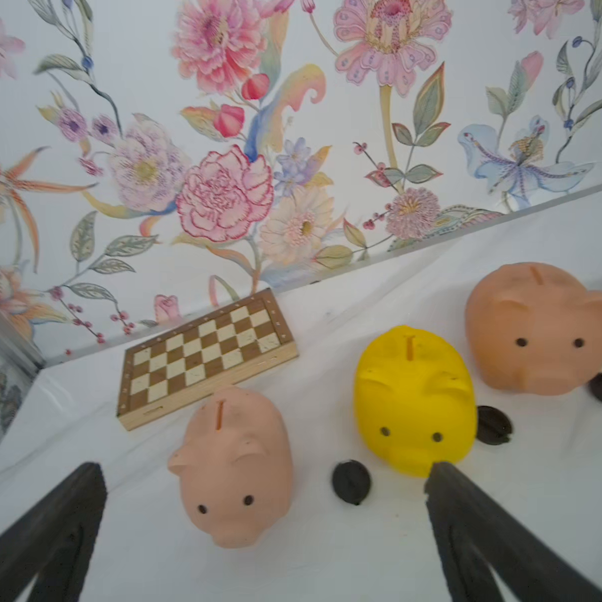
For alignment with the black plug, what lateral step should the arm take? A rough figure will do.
It's 8 centimetres right.

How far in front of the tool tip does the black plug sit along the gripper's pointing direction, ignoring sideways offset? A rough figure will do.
About 14 centimetres, forward only.

